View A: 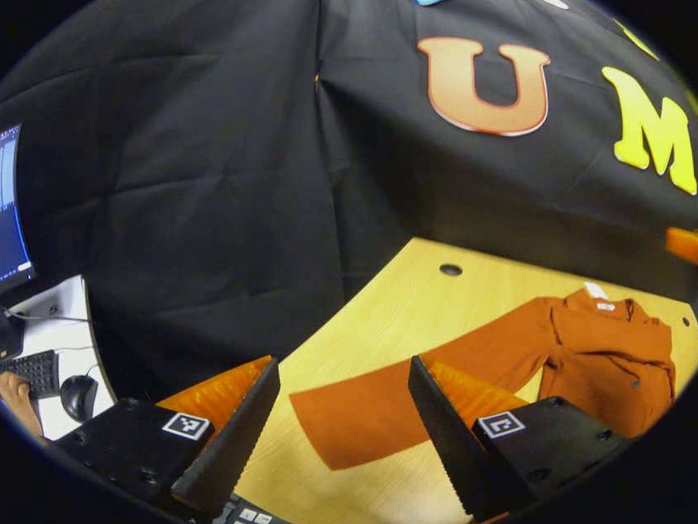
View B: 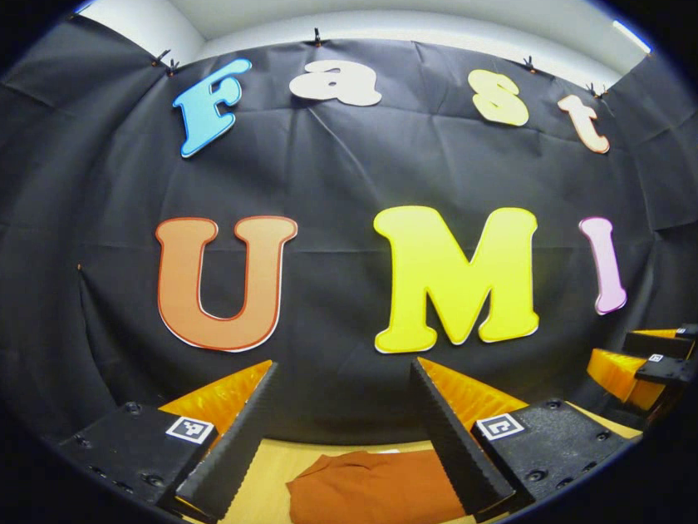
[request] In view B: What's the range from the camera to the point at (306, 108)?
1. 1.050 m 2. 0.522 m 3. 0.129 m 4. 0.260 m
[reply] 2
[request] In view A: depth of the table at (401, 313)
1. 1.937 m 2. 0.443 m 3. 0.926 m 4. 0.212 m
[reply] 2
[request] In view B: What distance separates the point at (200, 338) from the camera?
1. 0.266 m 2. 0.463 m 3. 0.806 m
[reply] 2
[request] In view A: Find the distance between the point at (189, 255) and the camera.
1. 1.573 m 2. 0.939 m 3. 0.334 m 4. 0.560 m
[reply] 4
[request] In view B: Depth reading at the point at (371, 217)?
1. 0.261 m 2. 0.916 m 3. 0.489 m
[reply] 3
